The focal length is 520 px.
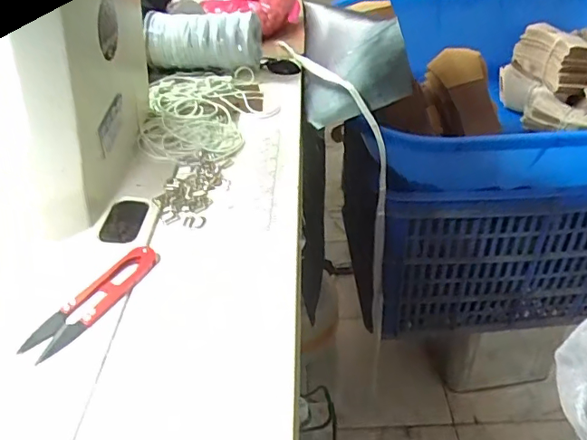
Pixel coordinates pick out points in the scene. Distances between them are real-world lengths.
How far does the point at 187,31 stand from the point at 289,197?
0.860 feet

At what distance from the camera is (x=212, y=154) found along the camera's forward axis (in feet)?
1.548

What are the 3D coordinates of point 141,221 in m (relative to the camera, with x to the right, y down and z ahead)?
(-0.116, 0.001, 0.402)

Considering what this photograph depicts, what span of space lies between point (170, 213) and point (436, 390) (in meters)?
0.941

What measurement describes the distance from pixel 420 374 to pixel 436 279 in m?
0.436

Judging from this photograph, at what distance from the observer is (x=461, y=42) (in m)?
1.110

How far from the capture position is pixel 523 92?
94.2 cm

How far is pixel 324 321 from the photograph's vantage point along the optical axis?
3.726 feet

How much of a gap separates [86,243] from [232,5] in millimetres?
447

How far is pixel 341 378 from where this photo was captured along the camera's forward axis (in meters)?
1.151

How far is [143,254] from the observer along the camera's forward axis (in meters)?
0.357

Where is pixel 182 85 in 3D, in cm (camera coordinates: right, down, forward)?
(-12.2, -14.7, 57.4)

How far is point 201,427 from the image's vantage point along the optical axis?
0.321 m

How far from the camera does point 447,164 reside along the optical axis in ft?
2.011

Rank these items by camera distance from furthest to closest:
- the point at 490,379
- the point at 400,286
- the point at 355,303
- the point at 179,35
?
the point at 355,303 → the point at 490,379 → the point at 400,286 → the point at 179,35

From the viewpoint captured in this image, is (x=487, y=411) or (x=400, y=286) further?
(x=487, y=411)

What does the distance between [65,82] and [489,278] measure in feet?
2.222

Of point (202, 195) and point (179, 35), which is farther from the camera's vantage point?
point (179, 35)

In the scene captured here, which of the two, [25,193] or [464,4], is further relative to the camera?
[464,4]

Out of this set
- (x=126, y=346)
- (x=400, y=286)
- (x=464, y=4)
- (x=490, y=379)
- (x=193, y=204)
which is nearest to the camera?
(x=126, y=346)

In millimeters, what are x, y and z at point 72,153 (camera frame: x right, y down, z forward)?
(-148, -45, 352)

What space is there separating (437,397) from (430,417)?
4.7cm

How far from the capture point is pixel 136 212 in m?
0.409
